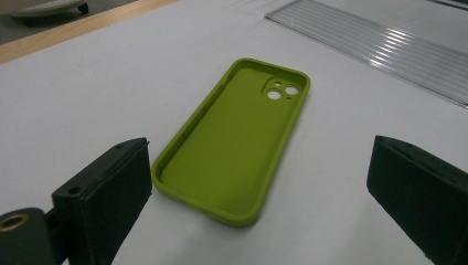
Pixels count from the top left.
Give your best guess for how wide the case is.
A) 8 centimetres B) 5 centimetres
A) 8 centimetres
